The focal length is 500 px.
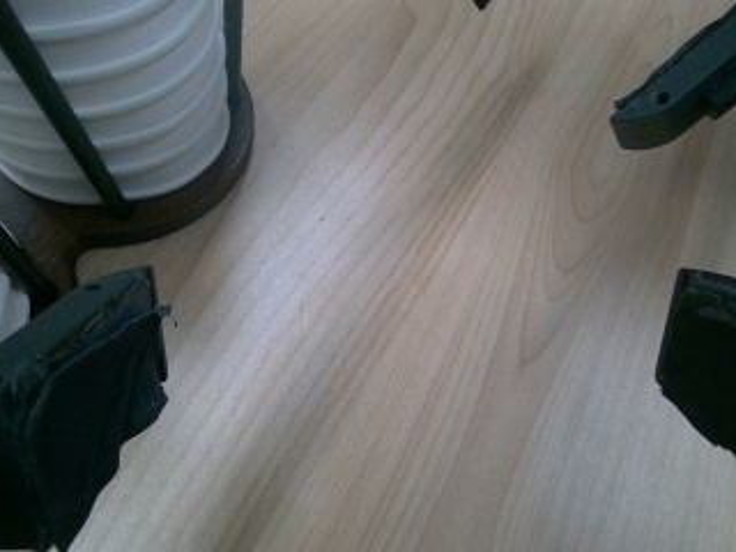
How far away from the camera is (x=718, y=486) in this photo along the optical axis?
0.180 meters

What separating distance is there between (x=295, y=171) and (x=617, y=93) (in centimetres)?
17.8

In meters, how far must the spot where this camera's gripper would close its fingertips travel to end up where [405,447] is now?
0.079

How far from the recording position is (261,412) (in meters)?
0.164

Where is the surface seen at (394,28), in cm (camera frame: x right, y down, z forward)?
(1.3, -12.7, 25.5)

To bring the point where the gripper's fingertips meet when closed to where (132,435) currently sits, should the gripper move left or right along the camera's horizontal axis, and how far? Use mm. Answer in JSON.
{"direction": "left", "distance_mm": 46}

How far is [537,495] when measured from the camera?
0.168 m

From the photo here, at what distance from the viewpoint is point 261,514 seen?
0.151 meters

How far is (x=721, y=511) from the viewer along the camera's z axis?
176mm

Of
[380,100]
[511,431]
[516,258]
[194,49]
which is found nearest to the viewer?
[194,49]

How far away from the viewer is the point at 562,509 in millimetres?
167

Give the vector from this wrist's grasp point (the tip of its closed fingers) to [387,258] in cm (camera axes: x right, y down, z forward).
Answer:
(0.0, -0.9, 8.5)

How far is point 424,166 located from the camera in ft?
0.720

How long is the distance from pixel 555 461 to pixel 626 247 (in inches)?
3.99

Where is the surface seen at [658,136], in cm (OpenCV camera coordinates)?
(7.5, -3.6, 13.0)

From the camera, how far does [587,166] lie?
0.774 feet

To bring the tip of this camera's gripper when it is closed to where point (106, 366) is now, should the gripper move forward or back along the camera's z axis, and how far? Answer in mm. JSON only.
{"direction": "back", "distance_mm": 40}

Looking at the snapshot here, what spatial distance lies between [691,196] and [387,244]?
154 millimetres

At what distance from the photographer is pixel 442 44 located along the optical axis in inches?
10.05

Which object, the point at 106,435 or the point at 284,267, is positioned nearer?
the point at 106,435

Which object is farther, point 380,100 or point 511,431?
point 380,100

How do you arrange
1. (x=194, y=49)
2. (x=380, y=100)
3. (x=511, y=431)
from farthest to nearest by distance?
(x=380, y=100), (x=511, y=431), (x=194, y=49)

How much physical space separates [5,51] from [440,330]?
0.150m

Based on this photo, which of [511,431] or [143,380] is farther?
[511,431]

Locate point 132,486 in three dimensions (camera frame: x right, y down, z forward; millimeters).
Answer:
(-71, 63, 148)

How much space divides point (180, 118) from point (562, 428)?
167mm

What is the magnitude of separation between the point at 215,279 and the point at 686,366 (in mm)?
147
